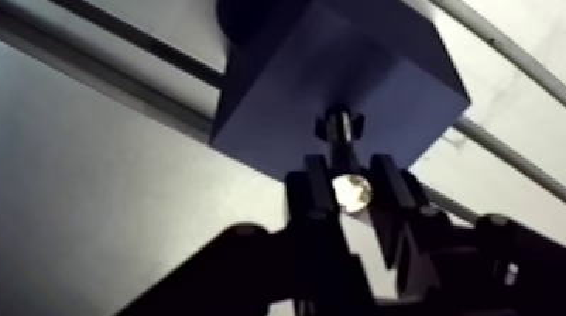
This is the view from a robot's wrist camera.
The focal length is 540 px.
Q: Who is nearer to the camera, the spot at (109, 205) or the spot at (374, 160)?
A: spot at (374, 160)
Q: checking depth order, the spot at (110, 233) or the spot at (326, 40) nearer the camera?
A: spot at (326, 40)
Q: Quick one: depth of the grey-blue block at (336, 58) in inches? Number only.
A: 7.4
